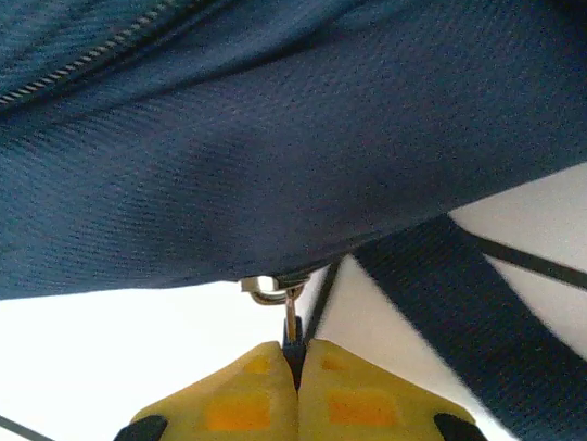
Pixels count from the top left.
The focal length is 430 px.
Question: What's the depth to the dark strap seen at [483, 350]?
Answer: Roughly 9.8 centimeters

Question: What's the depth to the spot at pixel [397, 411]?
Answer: Roughly 6.6 centimeters

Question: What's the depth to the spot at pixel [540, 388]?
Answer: Roughly 9.6 centimeters

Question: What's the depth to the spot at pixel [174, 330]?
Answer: Roughly 11.5 centimeters

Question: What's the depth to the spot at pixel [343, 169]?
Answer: Roughly 7.4 centimeters

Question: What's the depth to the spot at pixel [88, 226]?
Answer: Roughly 7.2 centimeters

